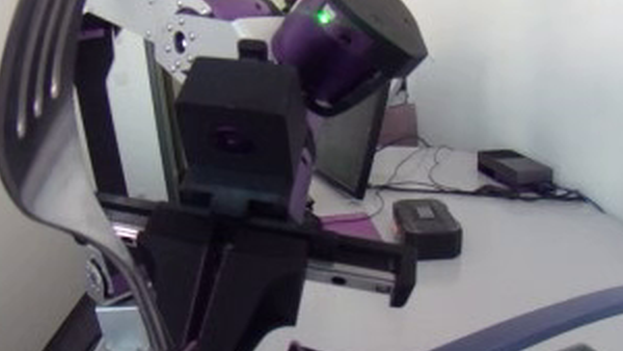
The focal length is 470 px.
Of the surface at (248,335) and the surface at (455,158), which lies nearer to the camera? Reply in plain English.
I'd say the surface at (248,335).

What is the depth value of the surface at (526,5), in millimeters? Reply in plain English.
Estimated at 1182 mm.

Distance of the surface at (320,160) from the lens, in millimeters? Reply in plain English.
1334 mm from the camera.

